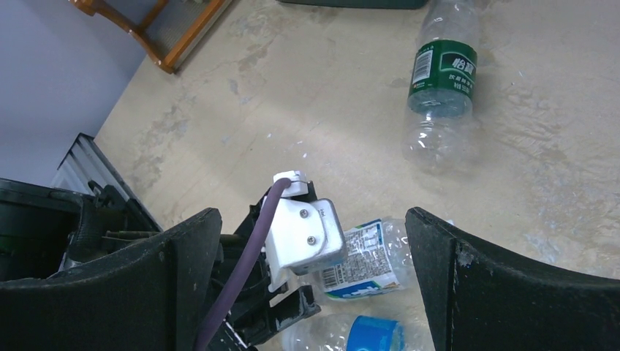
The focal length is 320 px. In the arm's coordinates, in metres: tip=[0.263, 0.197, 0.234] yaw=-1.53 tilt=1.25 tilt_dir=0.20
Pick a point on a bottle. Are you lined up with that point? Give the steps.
Bottle: at (440, 148)
Where the gripper would land if lowered straight down: (394, 247)
Offset right in the picture ≈ 0.049 m
Offset up in the picture ≈ 0.092 m
Picture right, in the arm's axes = (cos(yaw), sin(yaw)) = (cos(-1.53), sin(-1.53)) = (0.041, -0.999)
Picture up, in the arm's axes = (-sin(yaw), cos(yaw)) = (0.999, 0.041)
Move = offset right · picture right + offset up · picture up = 0.049 · (0.041, -0.999) + 0.092 · (0.999, 0.041) = (0.094, -0.045) m
New position = tip + move = (0.263, 0.197) + (0.094, -0.045) = (0.357, 0.152) m
Distance to move = √(0.094² + (-0.045)²) = 0.104 m
Lined up (within 0.02 m)? 0.104 ≥ 0.02, so no
